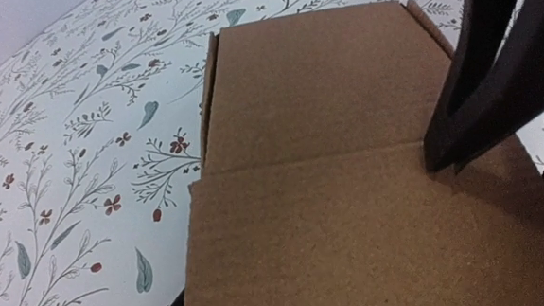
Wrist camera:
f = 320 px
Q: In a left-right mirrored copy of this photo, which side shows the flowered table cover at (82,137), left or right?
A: right
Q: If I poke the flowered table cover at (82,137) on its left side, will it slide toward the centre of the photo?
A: yes
